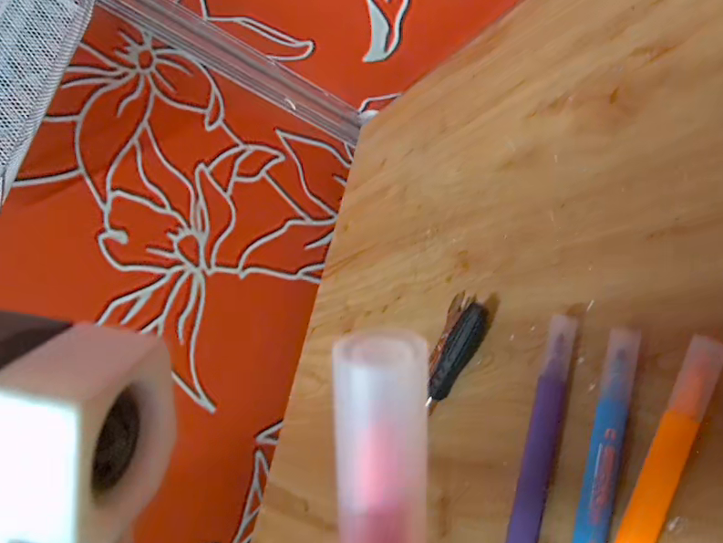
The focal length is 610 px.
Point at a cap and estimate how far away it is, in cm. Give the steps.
Position in the image: (378, 429)
Opposite edges: (336, 453), (426, 453)
Size in pixels = 426 − 336 = 90 px
Real size ≈ 1.4 cm
Depth = focal length × real size ÷ size in pixels = 610 × 1.4 ÷ 90 = 9.5 cm
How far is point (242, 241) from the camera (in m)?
0.779
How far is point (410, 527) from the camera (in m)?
0.100
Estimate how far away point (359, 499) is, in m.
0.099
